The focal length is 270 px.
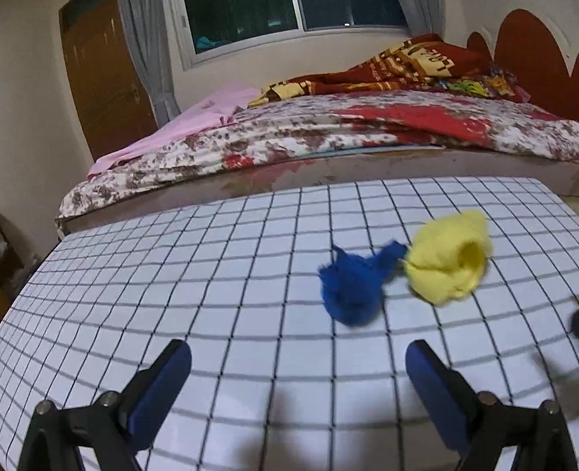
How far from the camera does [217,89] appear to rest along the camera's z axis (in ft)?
5.58

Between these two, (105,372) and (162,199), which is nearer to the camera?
(105,372)

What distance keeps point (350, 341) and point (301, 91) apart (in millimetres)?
1191

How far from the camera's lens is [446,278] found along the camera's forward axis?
19.3 centimetres

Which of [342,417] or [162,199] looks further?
[162,199]

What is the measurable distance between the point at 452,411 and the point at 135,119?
7.756ft

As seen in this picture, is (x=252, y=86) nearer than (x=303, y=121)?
No

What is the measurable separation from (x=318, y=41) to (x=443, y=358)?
1981 millimetres

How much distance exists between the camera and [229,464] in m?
0.13

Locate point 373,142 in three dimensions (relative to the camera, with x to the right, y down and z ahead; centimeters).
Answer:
(15.3, -17.6, 46.1)

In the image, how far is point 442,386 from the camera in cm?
6.8

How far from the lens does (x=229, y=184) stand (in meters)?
0.52

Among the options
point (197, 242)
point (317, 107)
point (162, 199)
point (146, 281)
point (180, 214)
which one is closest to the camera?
point (146, 281)

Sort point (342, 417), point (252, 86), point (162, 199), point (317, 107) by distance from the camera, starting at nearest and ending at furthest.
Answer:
point (342, 417) < point (162, 199) < point (317, 107) < point (252, 86)

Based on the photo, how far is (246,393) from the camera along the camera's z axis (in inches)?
6.91

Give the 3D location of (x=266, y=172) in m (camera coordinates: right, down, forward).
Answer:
(-0.044, -0.120, 0.501)

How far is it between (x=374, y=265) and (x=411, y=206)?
0.17 m

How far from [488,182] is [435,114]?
0.20m

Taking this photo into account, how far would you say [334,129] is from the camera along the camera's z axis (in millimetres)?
470

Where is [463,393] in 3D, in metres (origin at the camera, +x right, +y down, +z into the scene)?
(0.056, 0.049, 0.061)

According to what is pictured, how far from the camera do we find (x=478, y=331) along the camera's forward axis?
17.2cm

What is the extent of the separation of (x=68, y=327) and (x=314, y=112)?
670 millimetres

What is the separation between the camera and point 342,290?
18.3cm
